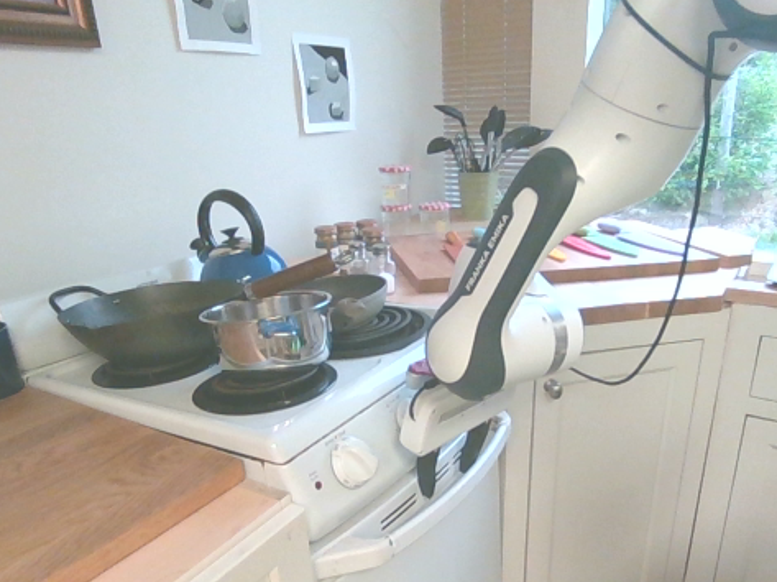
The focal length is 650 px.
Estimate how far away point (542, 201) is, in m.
0.560
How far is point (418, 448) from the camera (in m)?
0.781
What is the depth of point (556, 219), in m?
0.555
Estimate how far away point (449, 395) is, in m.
0.782
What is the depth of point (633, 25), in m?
0.505
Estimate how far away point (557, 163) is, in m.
0.550
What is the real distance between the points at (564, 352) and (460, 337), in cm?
12.7
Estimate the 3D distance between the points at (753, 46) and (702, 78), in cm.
3.8
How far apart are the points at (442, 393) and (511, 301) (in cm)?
21.1
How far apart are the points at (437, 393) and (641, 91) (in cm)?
39.2
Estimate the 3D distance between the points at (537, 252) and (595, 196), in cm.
6.6
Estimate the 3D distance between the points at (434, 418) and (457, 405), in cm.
4.6
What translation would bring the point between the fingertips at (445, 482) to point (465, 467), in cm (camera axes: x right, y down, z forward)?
3.0, -1.8, 2.2
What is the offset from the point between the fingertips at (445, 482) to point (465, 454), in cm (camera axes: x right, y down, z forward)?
2.9, -3.7, 1.5
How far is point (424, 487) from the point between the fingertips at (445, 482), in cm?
5.2
